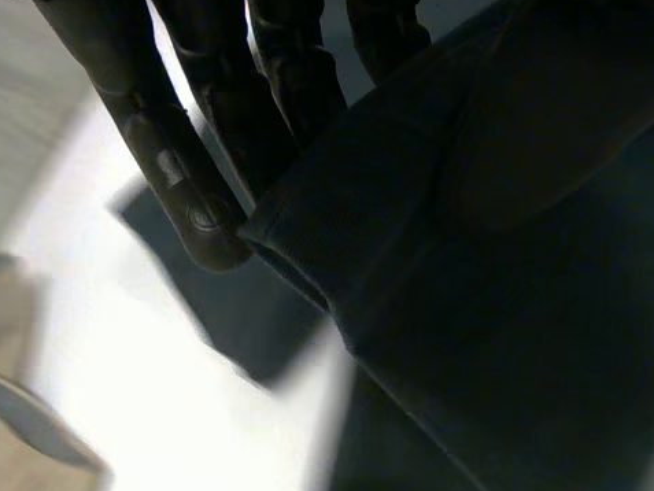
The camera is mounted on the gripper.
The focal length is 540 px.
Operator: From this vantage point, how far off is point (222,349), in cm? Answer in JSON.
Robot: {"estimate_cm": 32.8}
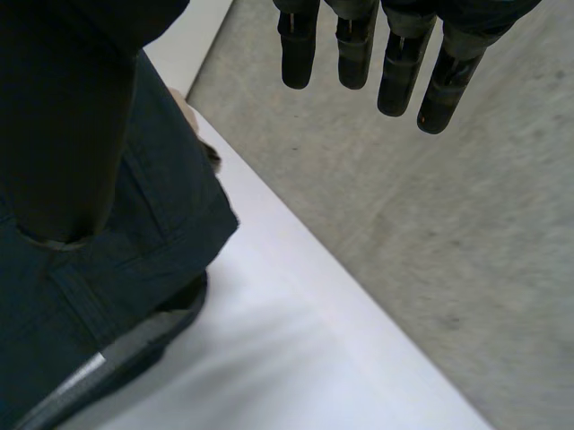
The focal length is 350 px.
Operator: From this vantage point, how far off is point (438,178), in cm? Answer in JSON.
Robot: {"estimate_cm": 55.7}
